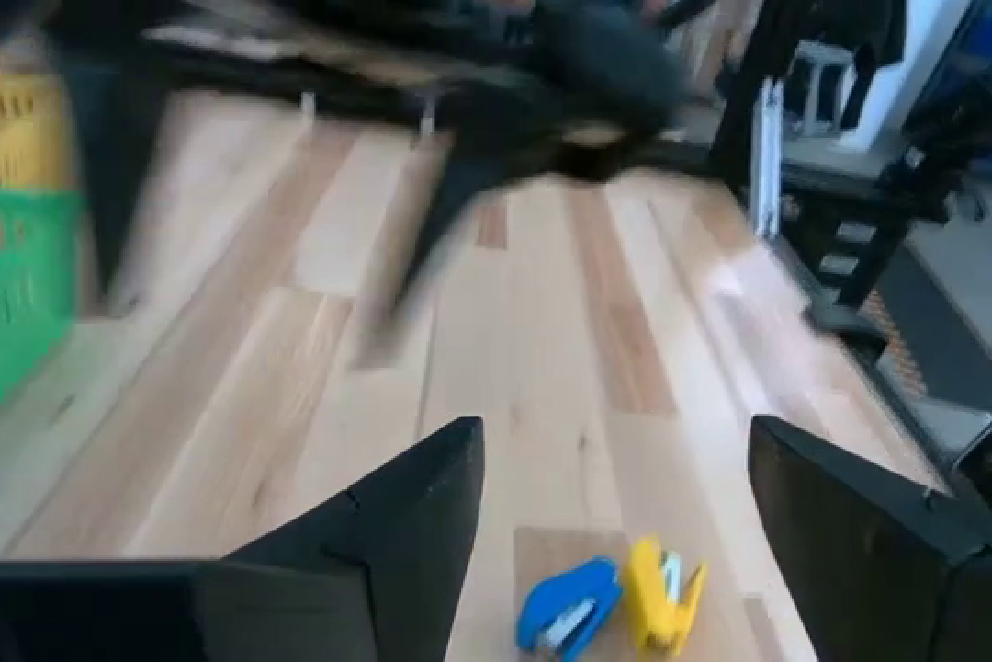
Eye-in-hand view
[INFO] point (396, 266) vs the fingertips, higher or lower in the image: higher
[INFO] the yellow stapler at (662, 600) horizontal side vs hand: right
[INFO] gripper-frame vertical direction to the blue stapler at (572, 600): down
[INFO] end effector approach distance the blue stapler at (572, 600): 6.1 cm
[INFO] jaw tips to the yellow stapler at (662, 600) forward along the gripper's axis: 6.6 cm
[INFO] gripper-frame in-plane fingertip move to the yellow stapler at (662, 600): 2.3 cm to the right; 10.1 cm down
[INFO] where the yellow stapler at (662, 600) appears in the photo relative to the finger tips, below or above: below
